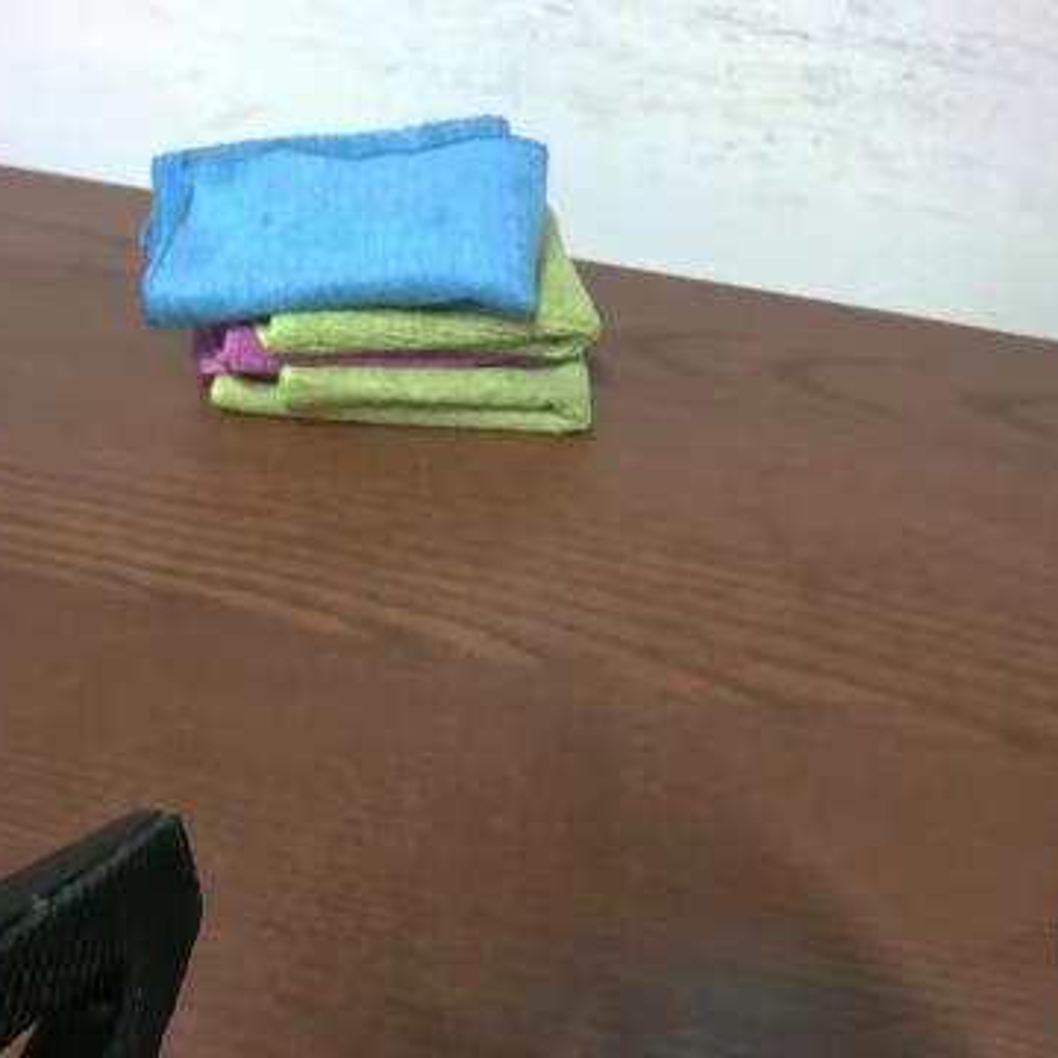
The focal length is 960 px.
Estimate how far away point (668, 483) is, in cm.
42.6
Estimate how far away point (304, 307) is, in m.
0.39
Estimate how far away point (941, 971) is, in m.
0.26
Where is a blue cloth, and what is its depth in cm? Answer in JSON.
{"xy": [374, 218], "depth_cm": 40.8}
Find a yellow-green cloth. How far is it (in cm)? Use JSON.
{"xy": [474, 398], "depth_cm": 42.8}
